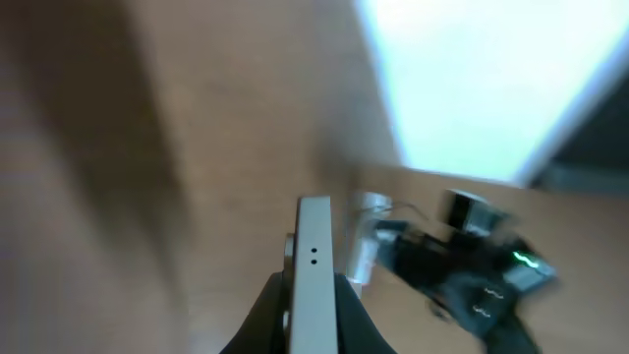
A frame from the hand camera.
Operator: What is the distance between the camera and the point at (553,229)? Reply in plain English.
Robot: The distance between the lens and the point at (553,229) is 0.967 meters.
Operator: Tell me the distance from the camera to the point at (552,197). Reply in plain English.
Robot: The point at (552,197) is at a depth of 0.998 meters.
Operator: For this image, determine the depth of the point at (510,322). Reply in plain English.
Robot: Measured from the camera, the point at (510,322) is 0.371 meters away.
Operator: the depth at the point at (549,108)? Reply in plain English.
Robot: In this image, the depth of the point at (549,108) is roughly 0.626 meters.
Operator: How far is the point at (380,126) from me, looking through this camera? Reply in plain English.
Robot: From the lens, the point at (380,126) is about 0.709 meters away.
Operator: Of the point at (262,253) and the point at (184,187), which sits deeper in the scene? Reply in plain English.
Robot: Of the two, the point at (262,253) and the point at (184,187), the farther is the point at (262,253).
